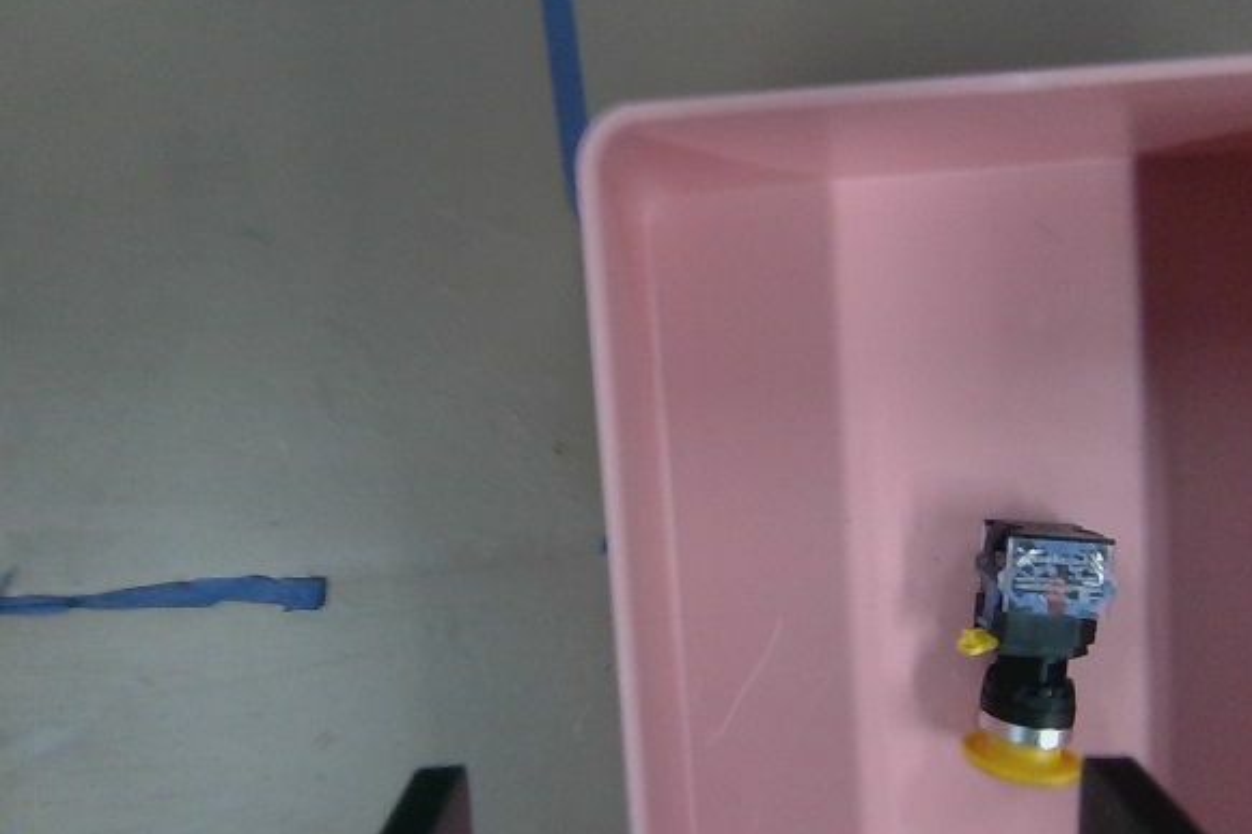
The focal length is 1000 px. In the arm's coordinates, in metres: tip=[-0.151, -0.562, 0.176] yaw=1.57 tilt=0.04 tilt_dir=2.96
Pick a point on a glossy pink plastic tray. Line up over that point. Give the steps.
Glossy pink plastic tray: at (901, 313)
Where the gripper would land: (731, 568)
Offset right in the picture ~ 0.057 m
Offset up in the picture ~ 0.083 m
Picture right, in the arm's axes = (cos(yaw), sin(yaw)) = (cos(1.57), sin(1.57)) = (0.001, 1.000)
Picture up, in the arm's axes = (-sin(yaw), cos(yaw)) = (-1.000, 0.001)
Move = offset right * picture right + offset up * picture up = 0.057 * (0.001, 1.000) + 0.083 * (-1.000, 0.001) = (-0.083, 0.057) m
Target = tip + move = (-0.151, -0.562) + (-0.083, 0.057) = (-0.234, -0.505) m
Distance to move = sqrt((-0.083)**2 + 0.057**2) = 0.101 m
Lined up to begin with (within 0.02 m)? 0.101 >= 0.02, so no
